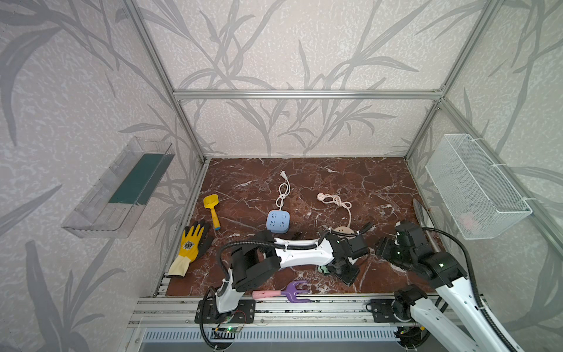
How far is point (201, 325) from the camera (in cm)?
70.4
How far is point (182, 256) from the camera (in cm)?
84.7
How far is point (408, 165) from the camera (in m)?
1.275
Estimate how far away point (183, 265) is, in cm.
82.8
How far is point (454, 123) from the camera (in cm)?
88.3
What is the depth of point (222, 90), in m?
0.963
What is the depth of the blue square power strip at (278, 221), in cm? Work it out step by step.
Physical size ≈ 10.8 cm
Endpoints: (265, 221), (290, 221)
Apparent size = 290 - 265 = 25 px
Focal length ≈ 220 px
Depth = focal length · physical size / apparent size = 220 · 10.8 / 25 = 95.0 cm
